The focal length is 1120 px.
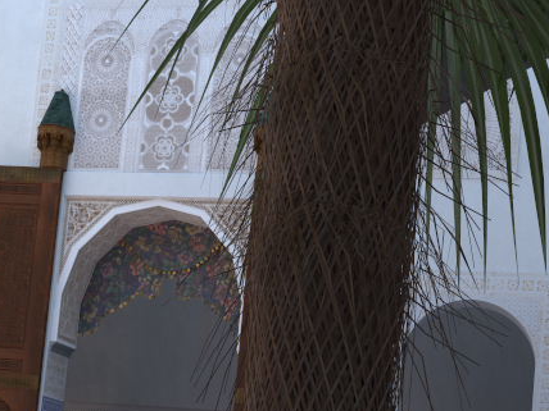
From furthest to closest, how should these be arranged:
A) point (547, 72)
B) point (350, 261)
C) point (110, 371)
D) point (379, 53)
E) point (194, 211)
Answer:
point (110, 371) > point (194, 211) > point (547, 72) > point (379, 53) > point (350, 261)

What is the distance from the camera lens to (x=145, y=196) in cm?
610

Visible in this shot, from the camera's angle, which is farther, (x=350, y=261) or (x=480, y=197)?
(x=480, y=197)

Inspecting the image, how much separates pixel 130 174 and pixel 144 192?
0.13 metres

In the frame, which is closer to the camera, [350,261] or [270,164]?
[350,261]

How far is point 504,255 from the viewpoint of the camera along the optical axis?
220 inches

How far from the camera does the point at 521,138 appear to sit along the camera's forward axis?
5733mm

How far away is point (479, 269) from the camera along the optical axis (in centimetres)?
559

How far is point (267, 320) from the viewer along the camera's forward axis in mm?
999

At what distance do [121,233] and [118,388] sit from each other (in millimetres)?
2289

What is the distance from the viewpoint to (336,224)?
990 millimetres

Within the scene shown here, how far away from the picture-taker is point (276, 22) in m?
1.14

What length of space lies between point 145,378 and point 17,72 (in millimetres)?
2682

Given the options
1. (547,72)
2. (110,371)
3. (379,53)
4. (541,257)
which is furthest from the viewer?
(110,371)

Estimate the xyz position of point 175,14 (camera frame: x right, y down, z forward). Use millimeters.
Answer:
(-537, -1007, 6368)

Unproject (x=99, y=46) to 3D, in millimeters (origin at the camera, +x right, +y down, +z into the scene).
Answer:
(-959, -849, 6425)

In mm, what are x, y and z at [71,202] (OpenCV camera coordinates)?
(-1104, -9, 6215)

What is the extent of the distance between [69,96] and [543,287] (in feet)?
9.07

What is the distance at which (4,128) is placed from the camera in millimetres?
6431

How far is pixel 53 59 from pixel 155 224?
3.50ft

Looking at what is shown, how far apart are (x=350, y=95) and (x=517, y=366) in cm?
692

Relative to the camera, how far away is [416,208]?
3.58 feet

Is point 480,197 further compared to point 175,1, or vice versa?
point 175,1
